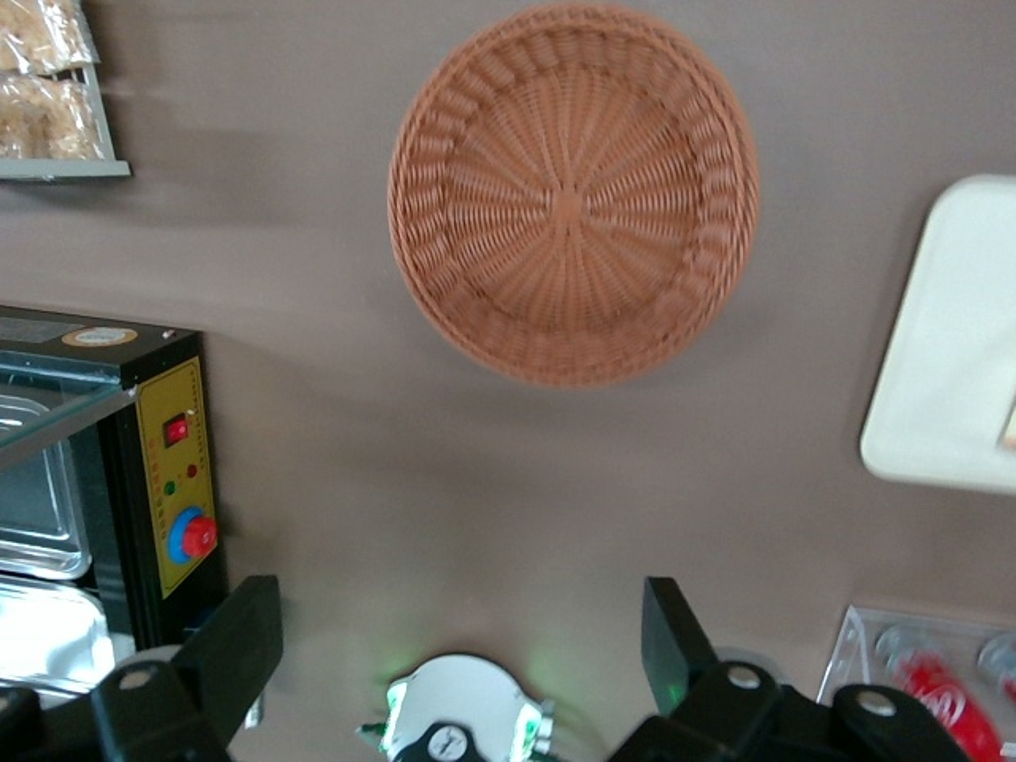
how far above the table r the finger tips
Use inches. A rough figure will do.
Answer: about 17in
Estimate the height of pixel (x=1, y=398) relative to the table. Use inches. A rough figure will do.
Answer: about 5in
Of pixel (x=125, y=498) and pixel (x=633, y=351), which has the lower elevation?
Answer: pixel (x=633, y=351)
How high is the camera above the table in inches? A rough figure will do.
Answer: about 22in
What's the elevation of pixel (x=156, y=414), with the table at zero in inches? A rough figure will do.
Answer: about 3in
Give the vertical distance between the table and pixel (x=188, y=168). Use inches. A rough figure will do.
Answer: about 0in
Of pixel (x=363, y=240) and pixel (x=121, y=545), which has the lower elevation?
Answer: pixel (x=363, y=240)
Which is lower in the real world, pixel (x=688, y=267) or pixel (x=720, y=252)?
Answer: pixel (x=688, y=267)
